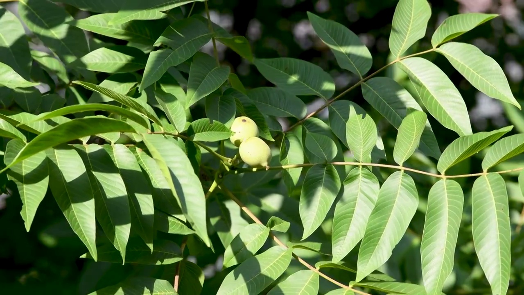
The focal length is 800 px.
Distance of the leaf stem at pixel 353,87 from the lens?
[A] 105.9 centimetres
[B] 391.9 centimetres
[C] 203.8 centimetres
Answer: [A]
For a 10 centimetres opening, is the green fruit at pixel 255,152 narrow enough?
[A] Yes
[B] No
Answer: [A]
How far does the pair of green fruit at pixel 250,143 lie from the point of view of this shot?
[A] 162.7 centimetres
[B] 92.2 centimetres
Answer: [B]
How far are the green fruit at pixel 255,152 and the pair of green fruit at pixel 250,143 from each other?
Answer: 1.3 centimetres
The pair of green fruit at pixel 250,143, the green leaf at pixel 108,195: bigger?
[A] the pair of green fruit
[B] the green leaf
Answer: [B]
